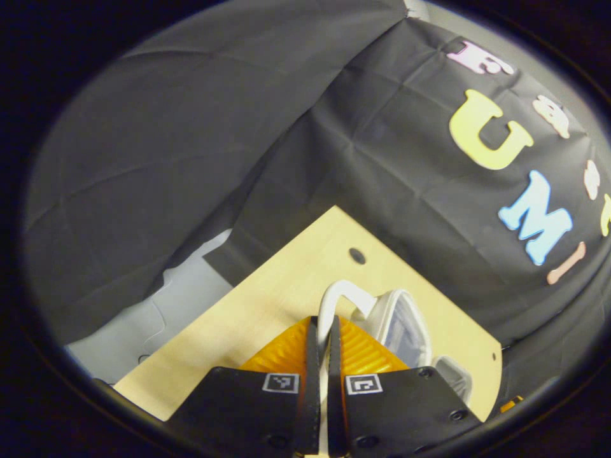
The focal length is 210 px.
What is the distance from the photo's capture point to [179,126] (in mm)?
456

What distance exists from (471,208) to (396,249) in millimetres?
428

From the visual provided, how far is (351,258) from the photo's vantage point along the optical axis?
0.583 metres

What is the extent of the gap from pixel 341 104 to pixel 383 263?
0.815m

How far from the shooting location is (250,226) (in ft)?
4.496

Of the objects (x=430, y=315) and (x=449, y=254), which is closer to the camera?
(x=430, y=315)

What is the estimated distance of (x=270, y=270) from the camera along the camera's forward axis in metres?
0.422

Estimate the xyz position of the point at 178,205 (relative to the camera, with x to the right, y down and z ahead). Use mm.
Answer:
(-536, -114, 731)

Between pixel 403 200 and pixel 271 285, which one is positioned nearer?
pixel 271 285

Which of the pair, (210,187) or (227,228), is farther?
(227,228)

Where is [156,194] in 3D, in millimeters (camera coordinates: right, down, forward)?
(-542, -142, 579)

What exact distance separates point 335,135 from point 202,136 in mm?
582

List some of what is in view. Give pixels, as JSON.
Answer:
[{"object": "lid", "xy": [405, 324]}]

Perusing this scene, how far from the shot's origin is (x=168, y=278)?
1.098 meters

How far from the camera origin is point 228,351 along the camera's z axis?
0.257 meters

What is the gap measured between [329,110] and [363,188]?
0.466 metres

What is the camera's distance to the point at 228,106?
1.752ft

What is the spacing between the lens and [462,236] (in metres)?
0.713
